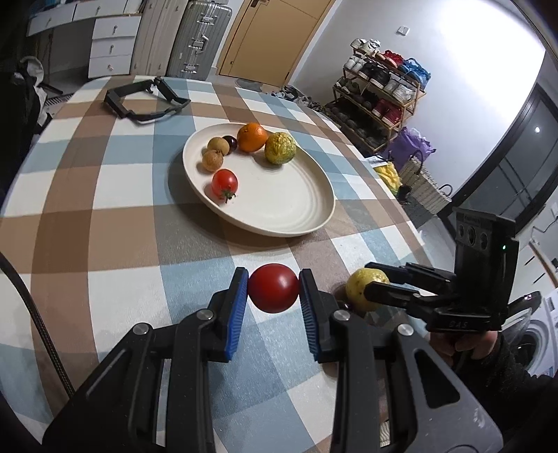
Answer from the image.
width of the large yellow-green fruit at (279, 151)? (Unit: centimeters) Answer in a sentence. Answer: The real-world width of the large yellow-green fruit at (279, 151) is close to 4.3 cm.
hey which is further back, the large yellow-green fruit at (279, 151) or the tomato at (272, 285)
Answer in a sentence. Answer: Of the large yellow-green fruit at (279, 151) and the tomato at (272, 285), the more distant from the viewpoint is the large yellow-green fruit.
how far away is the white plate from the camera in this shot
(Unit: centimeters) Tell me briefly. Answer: The white plate sits 27.0 cm from the camera.
